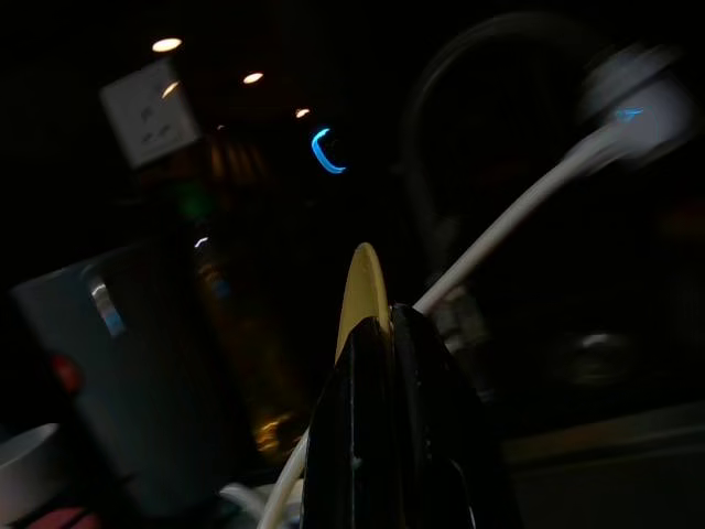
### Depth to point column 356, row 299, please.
approx. 0.209 m

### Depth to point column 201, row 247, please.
approx. 0.456 m

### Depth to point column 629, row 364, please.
approx. 0.385 m

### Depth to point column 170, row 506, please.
approx. 0.406 m

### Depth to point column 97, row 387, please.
approx. 0.386 m

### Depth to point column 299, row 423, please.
approx. 0.453 m

